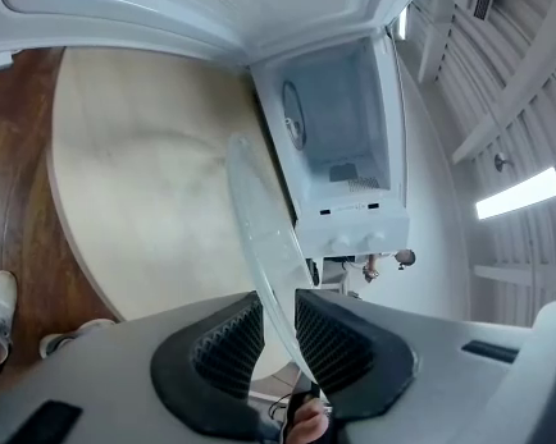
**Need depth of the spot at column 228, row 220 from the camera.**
About 23.6 centimetres

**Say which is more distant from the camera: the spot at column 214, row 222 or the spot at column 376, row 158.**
The spot at column 376, row 158

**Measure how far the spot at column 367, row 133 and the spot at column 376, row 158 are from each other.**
About 9.4 centimetres

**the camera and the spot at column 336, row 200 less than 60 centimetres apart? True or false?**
True

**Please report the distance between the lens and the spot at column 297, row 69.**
About 41.8 centimetres

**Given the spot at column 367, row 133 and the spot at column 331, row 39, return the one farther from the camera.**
The spot at column 367, row 133

